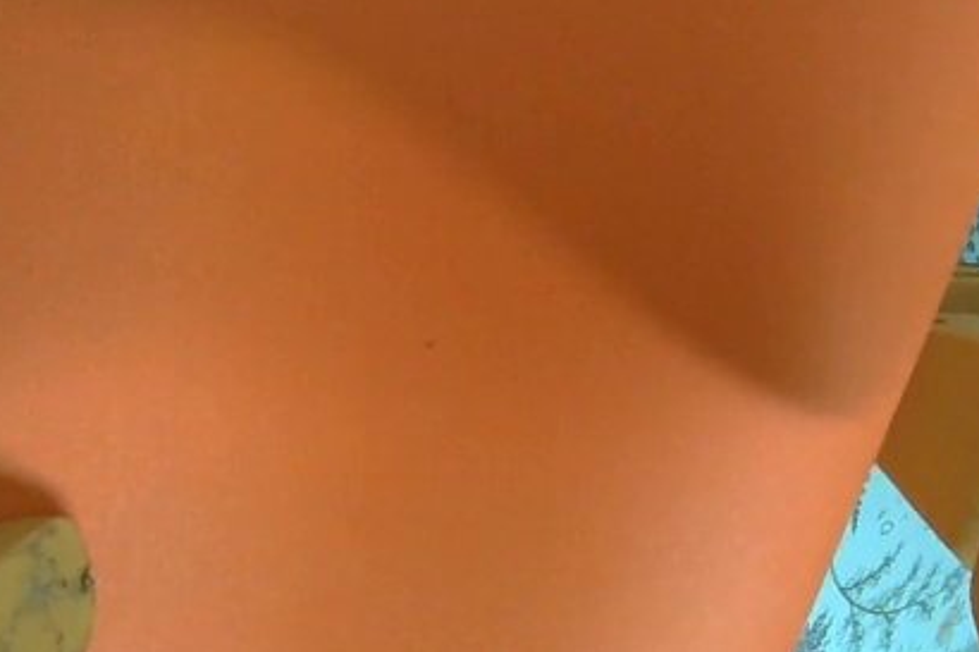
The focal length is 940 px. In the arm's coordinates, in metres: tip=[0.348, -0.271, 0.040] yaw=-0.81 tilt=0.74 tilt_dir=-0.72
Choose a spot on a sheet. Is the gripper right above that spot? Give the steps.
Sheet: pixel (426, 232)
Going straight down, the gripper lands at: (371, 436)
Gap right in the picture ≈ 0.009 m
Gap up in the picture ≈ 0.024 m
Picture right, in the arm's axes = (cos(yaw), sin(yaw)) = (cos(-0.81), sin(-0.81)) = (0.689, -0.724)
Picture up, in the arm's axes = (-sin(yaw), cos(yaw)) = (0.724, 0.689)
Move = gap right × picture right + gap up × picture up = 0.009 × (0.689, -0.724) + 0.024 × (0.724, 0.689) = (0.024, 0.010) m
New position = tip + move = (0.348, -0.271) + (0.024, 0.010) = (0.372, -0.261) m
Distance to move = √(0.024² + 0.010²) = 0.026 m
Lined up (within 0.02 m)? 0.026 ≥ 0.02, so no
